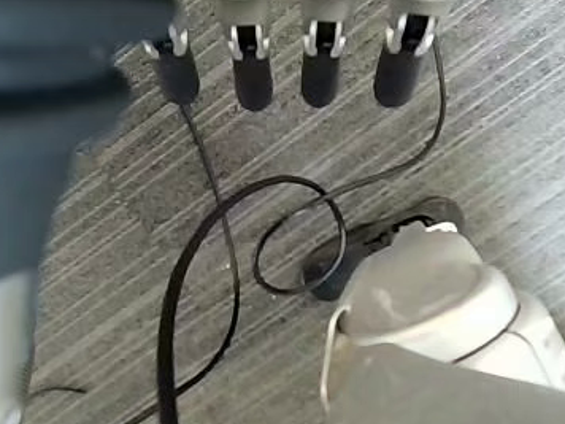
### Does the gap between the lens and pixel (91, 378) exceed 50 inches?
no

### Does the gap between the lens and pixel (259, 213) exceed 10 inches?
yes

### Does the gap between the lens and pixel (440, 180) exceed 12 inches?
yes

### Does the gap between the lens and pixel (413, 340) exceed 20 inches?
no

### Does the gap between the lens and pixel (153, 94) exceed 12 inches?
yes

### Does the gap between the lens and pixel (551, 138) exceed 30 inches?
no

